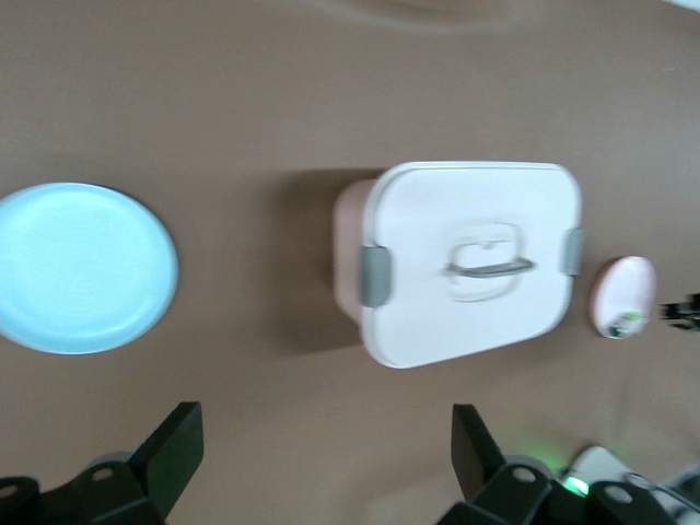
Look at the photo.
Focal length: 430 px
> what is distance of the surface at <299, 268> to the camera
In mm, please. Digits only.
575
> Could you estimate how far the surface at <389, 323> is from the camera? In mm, please. Digits only.
469
> The surface at <23, 304> and the surface at <306, 182>: which of them is farther from the lens?
surface at <306, 182>
> how much further is the surface at <613, 197> than the surface at <50, 66> from the cam
In mm, please. Digits only.
423
> how far the surface at <269, 392> from the surface at <299, 268>
In mm, please. Digits only.
180
> Give me the range from the camera to the surface at <269, 392>. In mm, please. Digits only.
593
